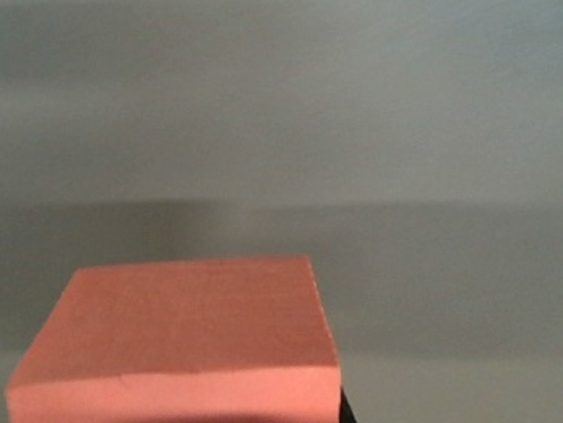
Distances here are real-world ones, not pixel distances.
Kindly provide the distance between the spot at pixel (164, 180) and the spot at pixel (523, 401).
173 millimetres.
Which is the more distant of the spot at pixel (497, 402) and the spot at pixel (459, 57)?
The spot at pixel (497, 402).
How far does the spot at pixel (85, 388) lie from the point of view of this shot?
114 millimetres.
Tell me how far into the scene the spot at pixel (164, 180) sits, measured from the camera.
234 millimetres.
